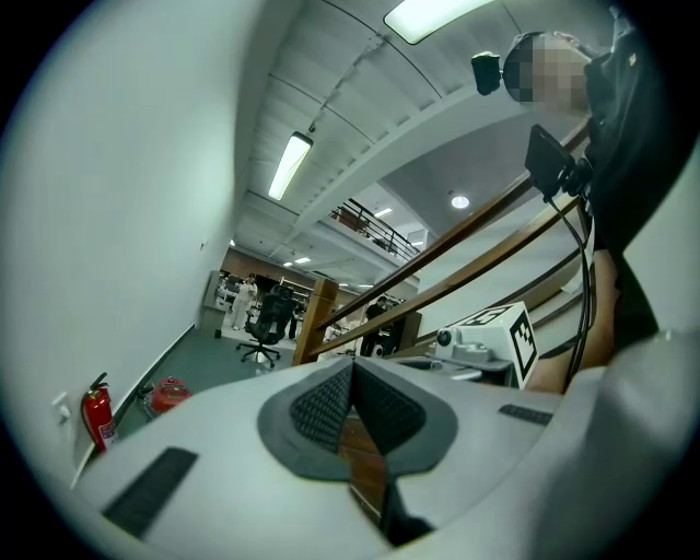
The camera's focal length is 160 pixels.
Input: Estimate how far from the lens the point at (459, 315) is. A rough figure will do.
Output: 1.7 meters
Input: Of the point at (325, 158) and the point at (201, 299), which is a longer way from the camera?
Output: the point at (201, 299)
Input: Which is farther away in this picture, the point at (499, 277) or the point at (428, 365)?
Output: the point at (499, 277)
Input: What distance is the point at (207, 287) from the camera at? A rough figure will do.
Output: 2.3 meters
